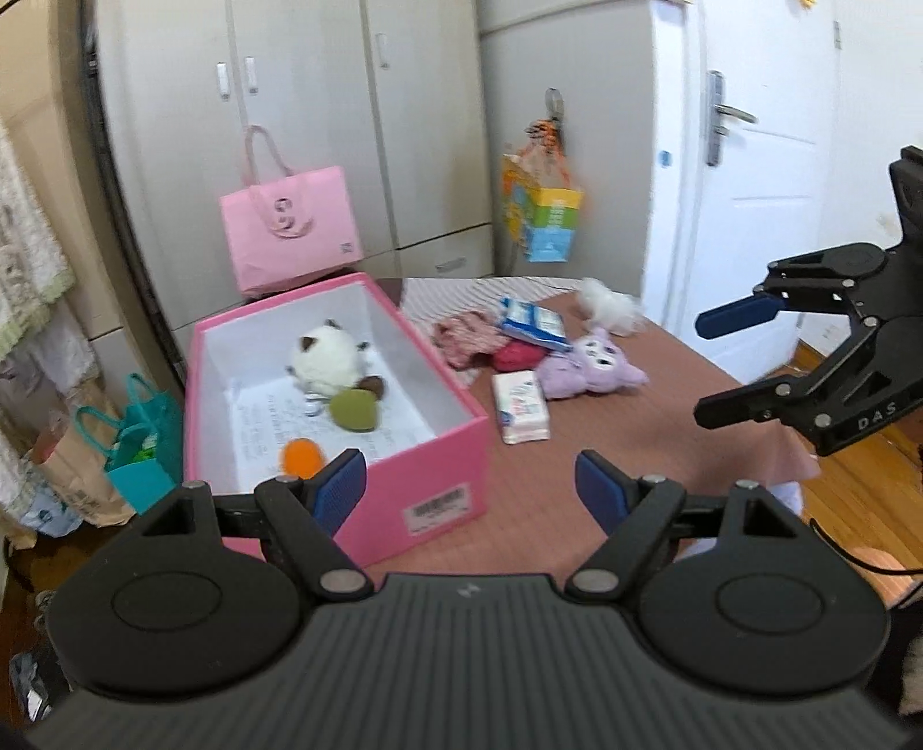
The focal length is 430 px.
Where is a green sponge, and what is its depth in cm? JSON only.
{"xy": [353, 409], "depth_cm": 41.1}
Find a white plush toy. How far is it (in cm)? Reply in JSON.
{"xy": [607, 308], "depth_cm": 53.0}
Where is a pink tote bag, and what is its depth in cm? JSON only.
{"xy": [289, 230], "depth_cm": 94.3}
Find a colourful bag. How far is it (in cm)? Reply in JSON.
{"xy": [142, 467], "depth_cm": 76.9}
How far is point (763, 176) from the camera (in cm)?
85.8
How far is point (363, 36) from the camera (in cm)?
88.2
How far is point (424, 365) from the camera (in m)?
0.36
